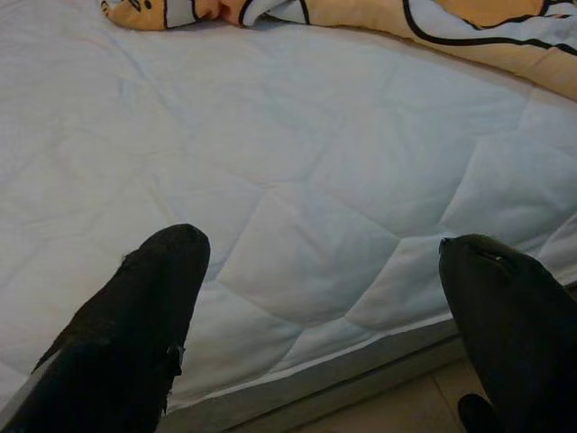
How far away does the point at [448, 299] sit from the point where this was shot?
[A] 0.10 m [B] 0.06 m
[A]
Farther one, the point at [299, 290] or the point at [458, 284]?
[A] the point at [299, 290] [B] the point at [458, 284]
[A]
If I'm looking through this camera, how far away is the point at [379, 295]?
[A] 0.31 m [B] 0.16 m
[A]
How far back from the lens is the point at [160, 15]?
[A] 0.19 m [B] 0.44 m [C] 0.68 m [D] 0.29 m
[B]
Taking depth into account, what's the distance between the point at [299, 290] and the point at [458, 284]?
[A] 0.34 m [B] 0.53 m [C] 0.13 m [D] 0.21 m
[D]
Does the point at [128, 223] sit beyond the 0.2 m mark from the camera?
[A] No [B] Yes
[B]
